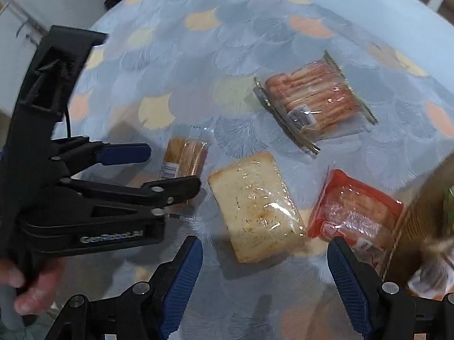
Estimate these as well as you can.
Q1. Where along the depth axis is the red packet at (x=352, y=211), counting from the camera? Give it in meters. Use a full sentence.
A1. The red packet at (x=352, y=211) has a depth from the camera of 0.158 meters.

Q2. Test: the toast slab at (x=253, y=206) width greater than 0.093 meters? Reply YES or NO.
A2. NO

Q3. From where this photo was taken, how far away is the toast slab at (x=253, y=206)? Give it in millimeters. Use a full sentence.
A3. Measured from the camera, the toast slab at (x=253, y=206) is 151 millimeters away.

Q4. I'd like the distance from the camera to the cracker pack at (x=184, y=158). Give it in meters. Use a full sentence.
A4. The camera sees the cracker pack at (x=184, y=158) at a depth of 0.192 meters.

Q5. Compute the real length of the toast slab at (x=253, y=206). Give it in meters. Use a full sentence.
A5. The longest side of the toast slab at (x=253, y=206) is approximately 0.068 meters.

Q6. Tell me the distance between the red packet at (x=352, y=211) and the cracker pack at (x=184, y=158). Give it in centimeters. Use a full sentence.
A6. The real-world distance between the red packet at (x=352, y=211) and the cracker pack at (x=184, y=158) is approximately 13.9 centimeters.

